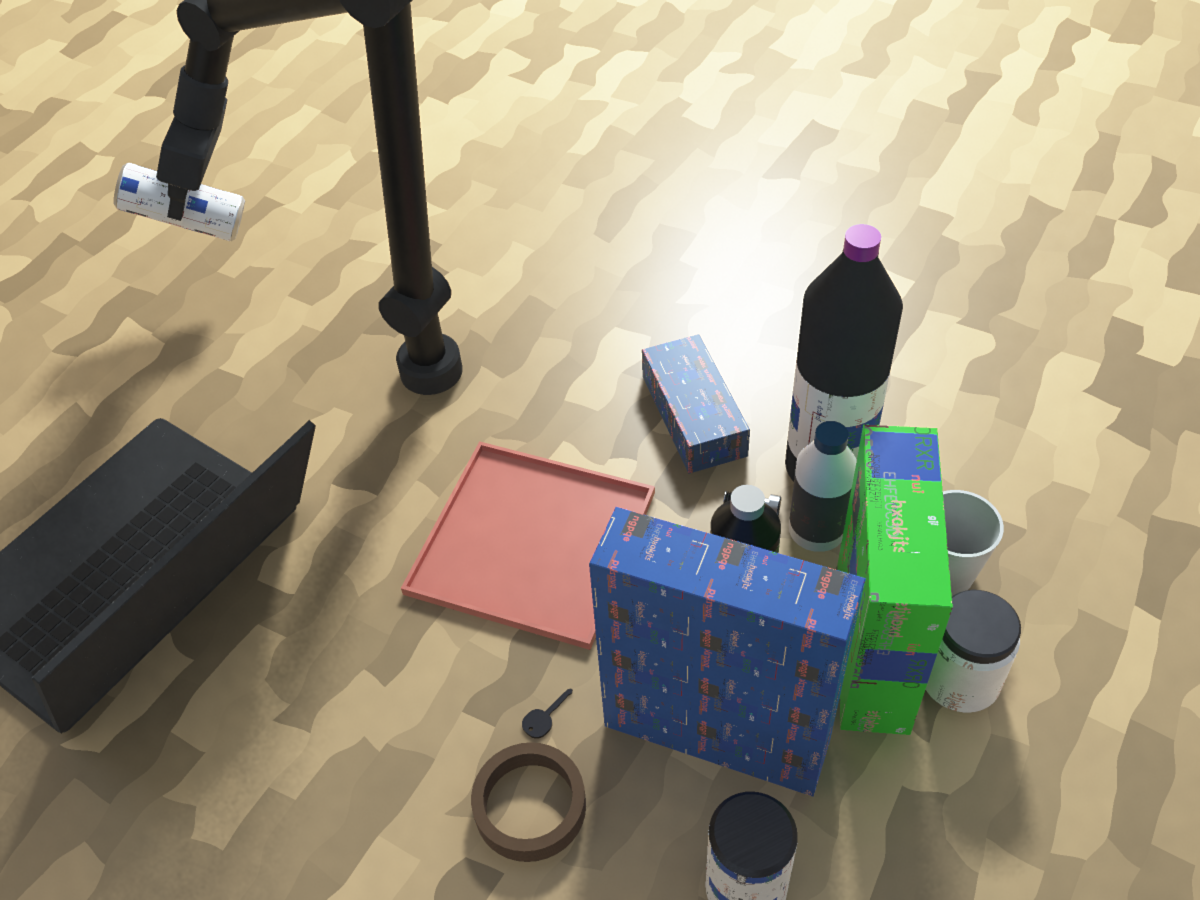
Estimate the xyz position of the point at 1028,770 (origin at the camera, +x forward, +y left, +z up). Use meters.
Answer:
(1.067, -0.370, -0.277)

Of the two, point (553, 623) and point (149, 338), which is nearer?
point (553, 623)

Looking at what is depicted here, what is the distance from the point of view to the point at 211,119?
4.309 feet

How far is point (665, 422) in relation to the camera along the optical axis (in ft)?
4.347

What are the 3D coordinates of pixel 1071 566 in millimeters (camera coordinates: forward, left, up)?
(1194, -455, -112)

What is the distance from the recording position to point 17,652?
117.3cm

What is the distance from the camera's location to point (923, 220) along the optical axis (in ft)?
4.970

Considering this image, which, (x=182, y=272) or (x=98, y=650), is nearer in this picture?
(x=98, y=650)

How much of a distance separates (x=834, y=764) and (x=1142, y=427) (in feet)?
1.702

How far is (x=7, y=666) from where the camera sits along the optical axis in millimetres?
1165

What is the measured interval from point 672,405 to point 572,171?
18.18 inches

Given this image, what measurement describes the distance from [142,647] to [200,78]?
583 millimetres

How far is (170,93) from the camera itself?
5.763 ft

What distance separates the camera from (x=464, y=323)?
144.0cm

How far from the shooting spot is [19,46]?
185.1 centimetres

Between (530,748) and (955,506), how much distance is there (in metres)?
0.454

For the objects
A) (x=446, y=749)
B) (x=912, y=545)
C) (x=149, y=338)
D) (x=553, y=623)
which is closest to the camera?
(x=912, y=545)
